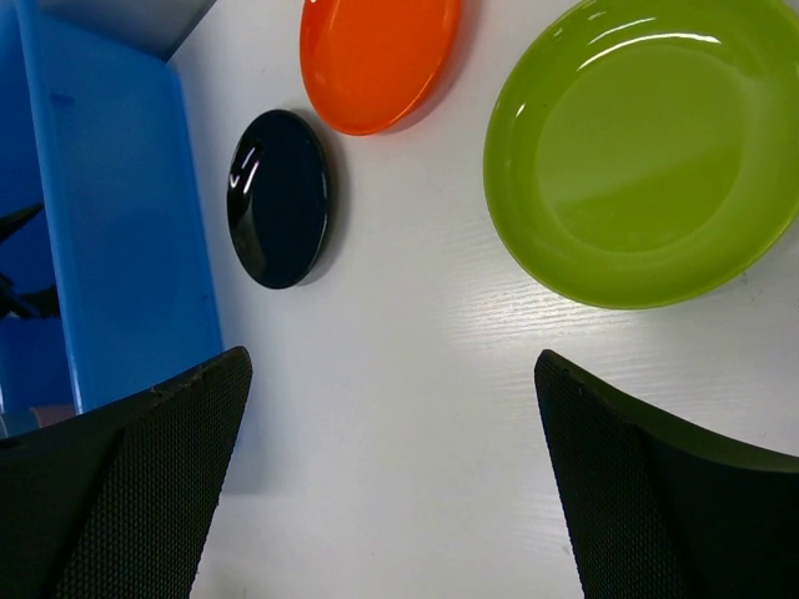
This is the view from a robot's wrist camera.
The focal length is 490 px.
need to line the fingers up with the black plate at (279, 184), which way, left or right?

Left

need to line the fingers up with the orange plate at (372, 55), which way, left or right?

Left

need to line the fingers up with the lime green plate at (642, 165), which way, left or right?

Right

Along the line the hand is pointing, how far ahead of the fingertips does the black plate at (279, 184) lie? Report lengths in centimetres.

26.2 centimetres

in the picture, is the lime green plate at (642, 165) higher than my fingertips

Yes

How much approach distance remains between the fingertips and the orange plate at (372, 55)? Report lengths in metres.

0.267 metres

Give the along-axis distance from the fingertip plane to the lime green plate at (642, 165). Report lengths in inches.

4.6 inches

